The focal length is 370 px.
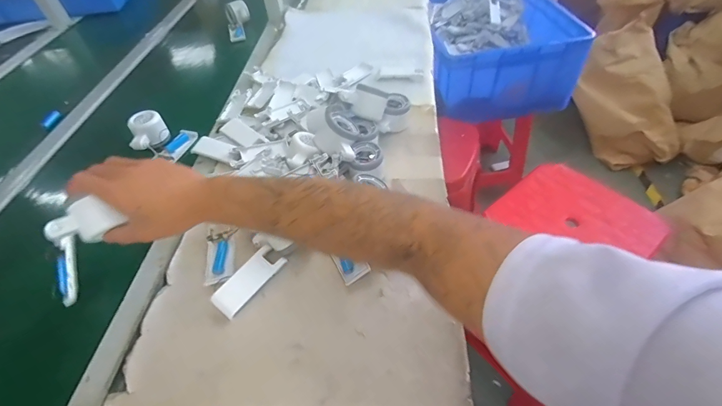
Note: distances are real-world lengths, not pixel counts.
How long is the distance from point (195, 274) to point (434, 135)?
47.1cm

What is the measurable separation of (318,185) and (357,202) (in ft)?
0.17

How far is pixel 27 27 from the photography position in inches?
44.40

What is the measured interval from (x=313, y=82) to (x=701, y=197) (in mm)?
1047

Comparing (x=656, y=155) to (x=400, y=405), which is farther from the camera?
(x=656, y=155)

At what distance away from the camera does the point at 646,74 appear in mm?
1575

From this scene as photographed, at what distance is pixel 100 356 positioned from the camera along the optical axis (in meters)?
0.44

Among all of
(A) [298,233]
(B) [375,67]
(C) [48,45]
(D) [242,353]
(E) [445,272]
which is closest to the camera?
(E) [445,272]

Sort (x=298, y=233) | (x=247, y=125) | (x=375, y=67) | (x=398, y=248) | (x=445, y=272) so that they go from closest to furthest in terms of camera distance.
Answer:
1. (x=445, y=272)
2. (x=398, y=248)
3. (x=298, y=233)
4. (x=247, y=125)
5. (x=375, y=67)

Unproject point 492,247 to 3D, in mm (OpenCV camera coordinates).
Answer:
(95, 32, 263)

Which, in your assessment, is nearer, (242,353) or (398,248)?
(398,248)

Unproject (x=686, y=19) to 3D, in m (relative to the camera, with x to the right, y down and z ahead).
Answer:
(1.437, -0.813, 1.614)

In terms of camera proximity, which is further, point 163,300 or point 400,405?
point 163,300

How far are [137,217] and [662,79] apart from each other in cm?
205.1

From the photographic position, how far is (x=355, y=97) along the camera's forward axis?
2.056ft

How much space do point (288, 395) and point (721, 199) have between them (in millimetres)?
1117

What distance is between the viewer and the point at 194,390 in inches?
16.31

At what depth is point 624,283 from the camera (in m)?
0.20

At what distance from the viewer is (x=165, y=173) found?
0.42 metres

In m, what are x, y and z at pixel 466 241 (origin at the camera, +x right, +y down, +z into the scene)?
(0.078, 0.028, 0.270)

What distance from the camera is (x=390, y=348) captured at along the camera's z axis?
429mm

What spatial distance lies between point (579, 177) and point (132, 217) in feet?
2.92

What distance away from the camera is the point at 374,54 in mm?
883
